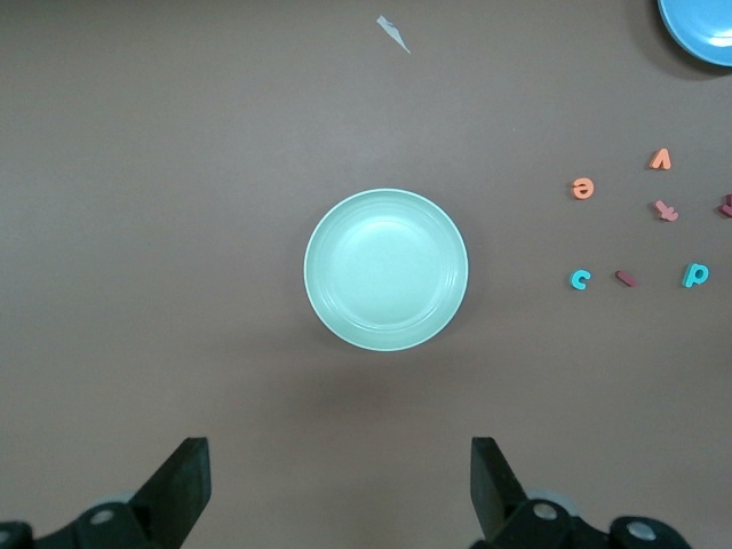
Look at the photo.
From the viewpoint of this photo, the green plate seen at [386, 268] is 21.8 inches away.
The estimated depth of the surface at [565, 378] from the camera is 22.9 inches.
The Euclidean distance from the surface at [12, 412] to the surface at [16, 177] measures 11.9 inches.
